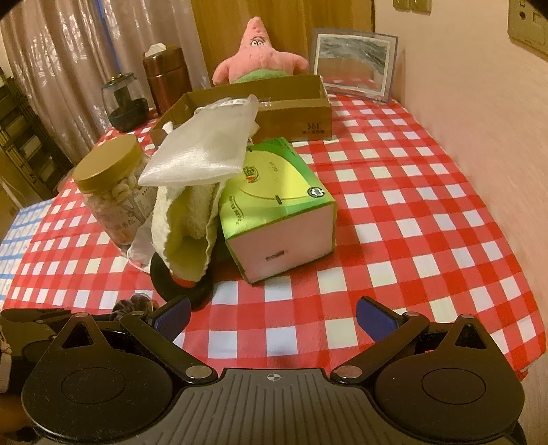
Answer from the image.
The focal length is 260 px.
> Coming at the brown canister from the same side as the pink star plush: is that the right or left in the camera image?
right
> If the robot clears objects from left to right in the image, which does it pick first, the pink star plush or the brown canister?
the brown canister
